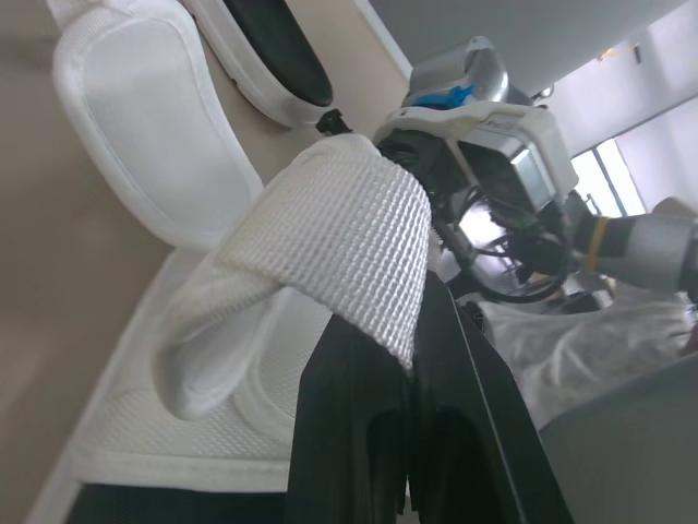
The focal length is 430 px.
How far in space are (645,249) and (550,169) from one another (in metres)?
0.21

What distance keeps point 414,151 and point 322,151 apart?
16.8 centimetres

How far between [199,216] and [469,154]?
12.8cm

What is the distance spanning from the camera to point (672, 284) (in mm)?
331

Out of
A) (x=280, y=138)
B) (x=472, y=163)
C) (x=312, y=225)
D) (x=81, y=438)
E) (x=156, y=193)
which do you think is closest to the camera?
(x=312, y=225)

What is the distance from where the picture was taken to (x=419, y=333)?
6.4 cm

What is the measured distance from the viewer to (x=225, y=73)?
0.26 meters

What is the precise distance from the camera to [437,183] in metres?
0.23

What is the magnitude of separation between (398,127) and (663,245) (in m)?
0.24

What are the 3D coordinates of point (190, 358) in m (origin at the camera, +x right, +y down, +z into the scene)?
(-0.026, 0.016, 0.070)

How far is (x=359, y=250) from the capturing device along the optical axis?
6.0 cm

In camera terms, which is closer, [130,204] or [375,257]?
[375,257]

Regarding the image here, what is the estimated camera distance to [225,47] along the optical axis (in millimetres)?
253

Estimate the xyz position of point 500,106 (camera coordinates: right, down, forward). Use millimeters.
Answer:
(69, -71, 199)

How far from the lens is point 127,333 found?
0.14 m

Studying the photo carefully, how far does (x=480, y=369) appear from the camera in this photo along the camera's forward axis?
0.06 meters

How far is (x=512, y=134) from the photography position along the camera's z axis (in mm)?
184

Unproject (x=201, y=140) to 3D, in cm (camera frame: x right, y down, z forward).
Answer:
(-6.5, -5.2, 18.7)

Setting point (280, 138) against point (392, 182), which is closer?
point (392, 182)

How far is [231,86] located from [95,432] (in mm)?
210

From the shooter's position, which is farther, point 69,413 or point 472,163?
point 472,163

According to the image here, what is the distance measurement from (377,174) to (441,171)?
0.17 m

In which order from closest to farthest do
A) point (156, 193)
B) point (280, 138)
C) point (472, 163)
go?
point (156, 193)
point (472, 163)
point (280, 138)
